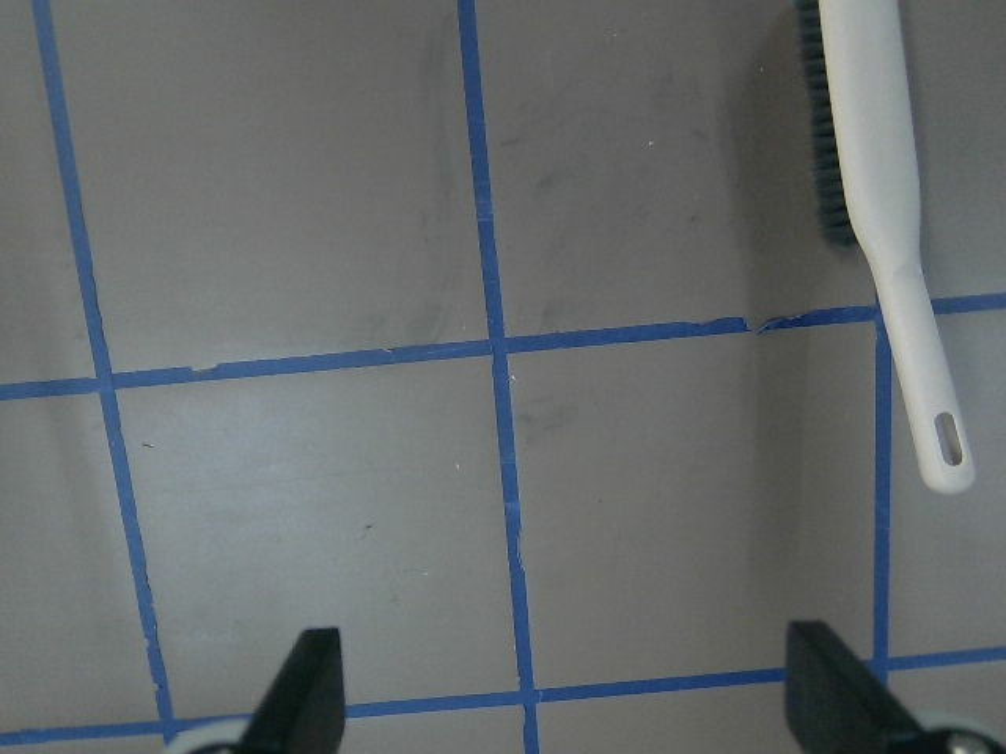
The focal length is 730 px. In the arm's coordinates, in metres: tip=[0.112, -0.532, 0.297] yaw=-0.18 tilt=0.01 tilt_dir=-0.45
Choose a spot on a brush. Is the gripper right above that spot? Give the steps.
Brush: pixel (851, 38)
Where the gripper would land: (523, 421)
Offset right in the picture ≈ 0.170 m
Offset up in the picture ≈ 0.204 m
Picture right, in the arm's axes = (cos(yaw), sin(yaw)) = (cos(-0.18), sin(-0.18)) = (0.984, -0.179)
Picture up, in the arm's axes = (-sin(yaw), cos(yaw)) = (0.179, 0.984)
Move = offset right · picture right + offset up · picture up = 0.170 · (0.984, -0.179) + 0.204 · (0.179, 0.984) = (0.204, 0.170) m
Target = tip + move = (0.112, -0.532) + (0.204, 0.170) = (0.316, -0.362) m
Distance to move = √(0.204² + 0.170²) = 0.266 m
Lined up (within 0.02 m)? 0.266 ≥ 0.02, so no
